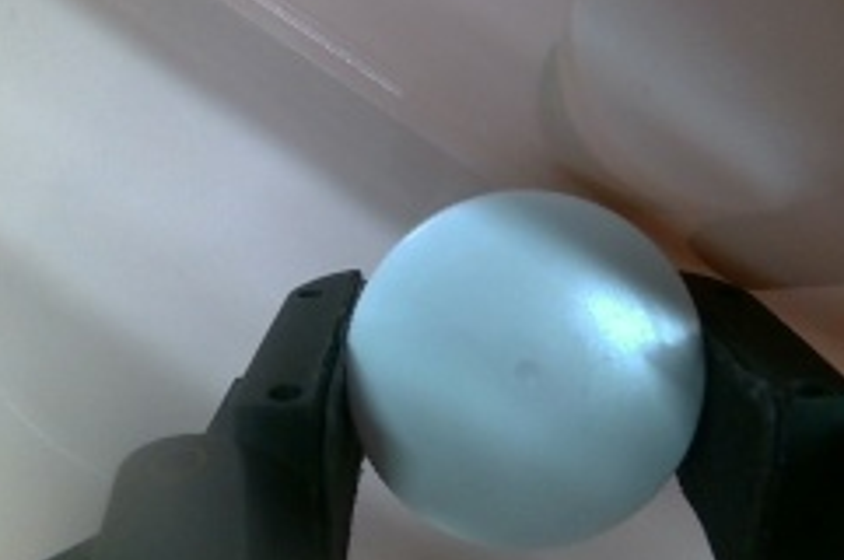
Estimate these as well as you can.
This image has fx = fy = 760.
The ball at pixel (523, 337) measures 0.040 metres across.
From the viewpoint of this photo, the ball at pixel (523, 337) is 0.083 metres away.
